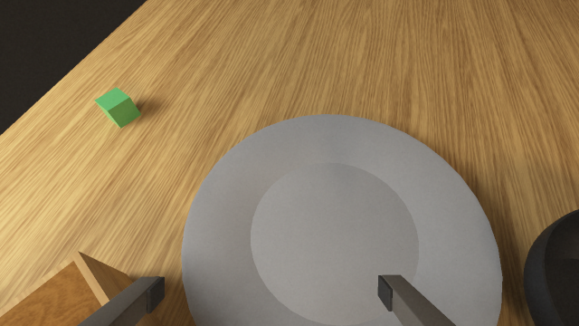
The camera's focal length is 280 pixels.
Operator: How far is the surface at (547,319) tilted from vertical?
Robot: 5 deg
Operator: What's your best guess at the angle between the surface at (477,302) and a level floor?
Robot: 15 deg
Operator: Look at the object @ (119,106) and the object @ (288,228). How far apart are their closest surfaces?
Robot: 12.6cm
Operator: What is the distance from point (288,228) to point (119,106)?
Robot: 21.0cm
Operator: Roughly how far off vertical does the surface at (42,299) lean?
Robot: 0 deg
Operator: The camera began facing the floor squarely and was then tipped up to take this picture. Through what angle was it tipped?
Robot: 35 deg
